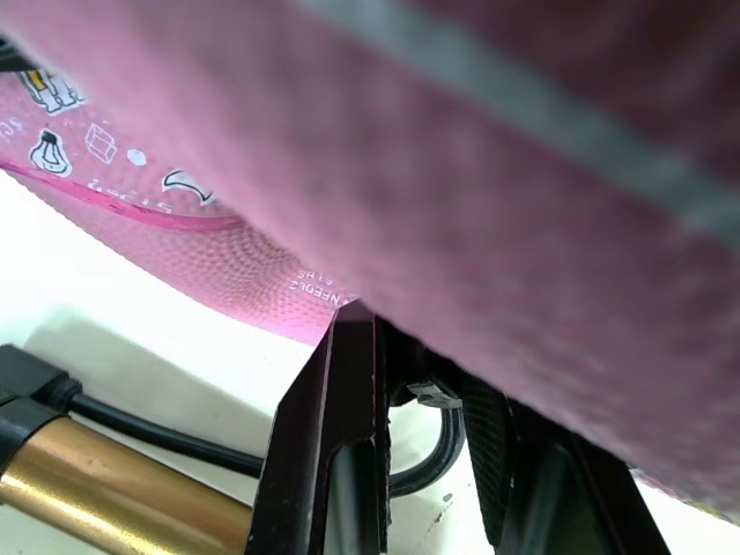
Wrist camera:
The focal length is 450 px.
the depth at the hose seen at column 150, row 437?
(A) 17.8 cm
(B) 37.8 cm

A

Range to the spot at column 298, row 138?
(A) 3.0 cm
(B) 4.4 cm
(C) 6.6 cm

C

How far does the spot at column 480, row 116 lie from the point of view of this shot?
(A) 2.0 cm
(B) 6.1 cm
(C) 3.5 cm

B

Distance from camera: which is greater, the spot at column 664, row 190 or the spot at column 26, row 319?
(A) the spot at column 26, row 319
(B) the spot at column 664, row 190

A

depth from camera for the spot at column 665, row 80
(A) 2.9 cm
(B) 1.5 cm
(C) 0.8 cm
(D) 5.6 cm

D

